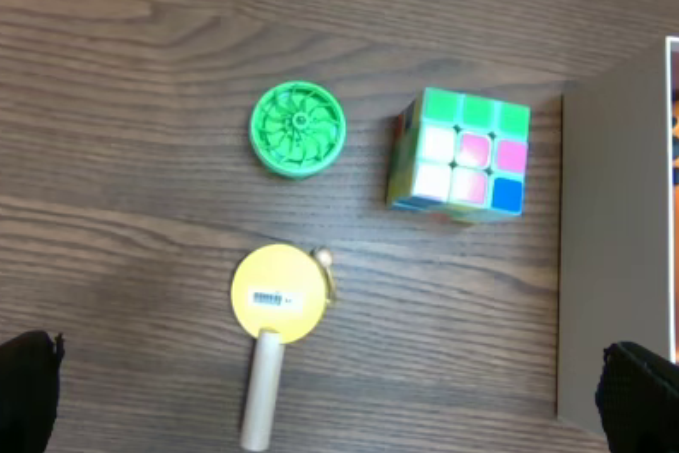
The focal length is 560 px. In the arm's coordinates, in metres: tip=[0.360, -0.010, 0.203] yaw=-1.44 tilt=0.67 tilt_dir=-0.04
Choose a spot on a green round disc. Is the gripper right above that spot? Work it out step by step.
Green round disc: at (298, 120)
Spot straight below the gripper: (275, 305)
Gap right in the picture ≈ 0.009 m
Gap up in the picture ≈ 0.097 m
Picture right, in the arm's axes = (cos(yaw), sin(yaw)) = (cos(-1.44), sin(-1.44)) = (0.130, -0.991)
Picture up, in the arm's axes = (-sin(yaw), cos(yaw)) = (0.991, 0.130)
Move = gap right × picture right + gap up × picture up = 0.009 × (0.130, -0.991) + 0.097 × (0.991, 0.130) = (0.097, 0.004) m
New position = tip + move = (0.360, -0.010) + (0.097, 0.004) = (0.457, -0.006) m
Distance to move = √(0.097² + 0.004²) = 0.097 m
Lined up (within 0.02 m)? 0.097 ≥ 0.02, so no
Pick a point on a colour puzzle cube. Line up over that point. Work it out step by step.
Colour puzzle cube: at (460, 130)
Spot straight below the gripper: (275, 305)
Gap right in the picture ≈ 0.086 m
Gap up in the picture ≈ 0.086 m
Picture right, in the arm's axes = (cos(yaw), sin(yaw)) = (cos(-1.44), sin(-1.44)) = (0.130, -0.991)
Picture up, in the arm's axes = (-sin(yaw), cos(yaw)) = (0.991, 0.130)
Move = gap right × picture right + gap up × picture up = 0.086 × (0.130, -0.991) + 0.086 × (0.991, 0.130) = (0.096, -0.074) m
New position = tip + move = (0.360, -0.010) + (0.096, -0.074) = (0.456, -0.084) m
Distance to move = √(0.096² + (-0.074)²) = 0.121 m
Already lined up (within 0.02 m)? 0.121 ≥ 0.02, so no
